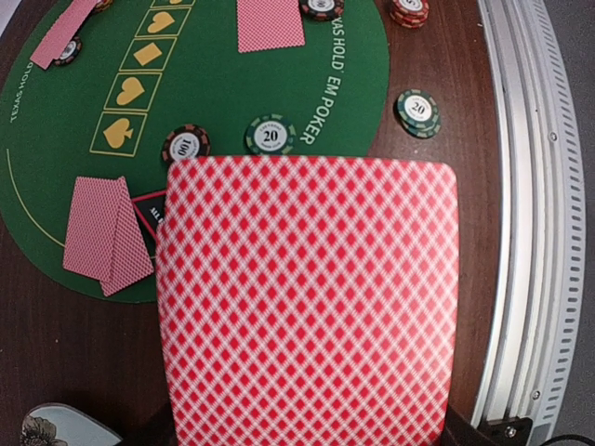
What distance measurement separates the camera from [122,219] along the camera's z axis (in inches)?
9.13

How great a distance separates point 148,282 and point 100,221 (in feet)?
0.231

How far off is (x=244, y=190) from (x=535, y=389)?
13.67 inches

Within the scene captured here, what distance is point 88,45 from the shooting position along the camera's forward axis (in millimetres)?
257

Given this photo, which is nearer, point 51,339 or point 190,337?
point 190,337

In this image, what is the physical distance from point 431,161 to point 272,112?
14.4 cm

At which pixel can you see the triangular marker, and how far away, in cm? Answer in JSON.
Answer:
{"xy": [147, 212], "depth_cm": 23.1}

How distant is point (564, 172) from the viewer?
0.838 ft

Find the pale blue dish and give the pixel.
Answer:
(56, 426)

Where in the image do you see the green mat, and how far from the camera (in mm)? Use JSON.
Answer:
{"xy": [279, 84], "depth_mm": 255}

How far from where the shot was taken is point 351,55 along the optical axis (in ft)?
0.853

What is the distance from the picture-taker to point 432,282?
2.31 inches

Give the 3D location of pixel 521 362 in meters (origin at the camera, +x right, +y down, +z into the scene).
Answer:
(0.211, 0.128, 0.238)

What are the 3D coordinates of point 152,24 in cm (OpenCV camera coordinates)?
(-16.5, -22.5, 26.0)

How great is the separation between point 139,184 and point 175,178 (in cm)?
21.9

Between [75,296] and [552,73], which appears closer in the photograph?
[75,296]

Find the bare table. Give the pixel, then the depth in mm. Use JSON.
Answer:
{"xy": [437, 56], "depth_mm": 266}

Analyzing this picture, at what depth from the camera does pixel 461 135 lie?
0.258m

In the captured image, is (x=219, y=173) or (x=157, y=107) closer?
(x=219, y=173)

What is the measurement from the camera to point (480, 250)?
249 millimetres

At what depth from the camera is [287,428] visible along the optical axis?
57 mm
